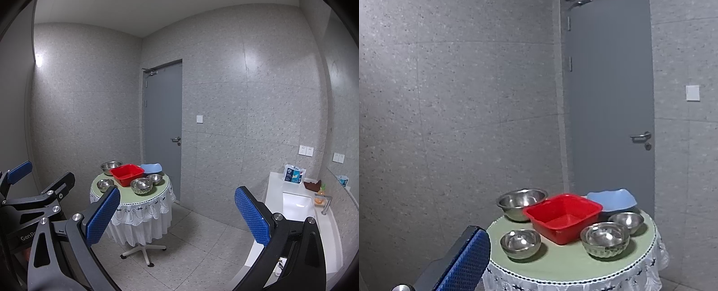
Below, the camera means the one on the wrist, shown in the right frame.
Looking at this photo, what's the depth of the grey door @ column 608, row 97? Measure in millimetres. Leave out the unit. 2159
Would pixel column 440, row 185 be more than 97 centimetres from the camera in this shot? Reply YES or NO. YES.
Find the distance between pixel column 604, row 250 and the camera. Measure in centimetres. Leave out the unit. 71.8
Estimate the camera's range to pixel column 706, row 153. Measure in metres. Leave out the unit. 1.502
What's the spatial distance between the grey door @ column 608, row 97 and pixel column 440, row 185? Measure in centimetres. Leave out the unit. 141.3
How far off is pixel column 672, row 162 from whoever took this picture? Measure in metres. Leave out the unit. 1.718
